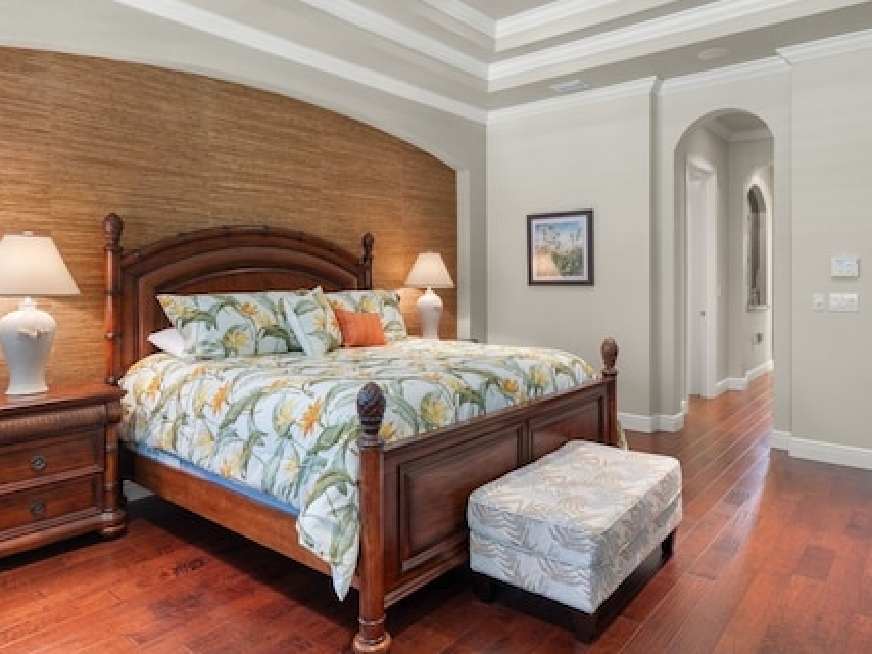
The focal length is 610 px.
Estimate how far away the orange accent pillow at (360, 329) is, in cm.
392.4
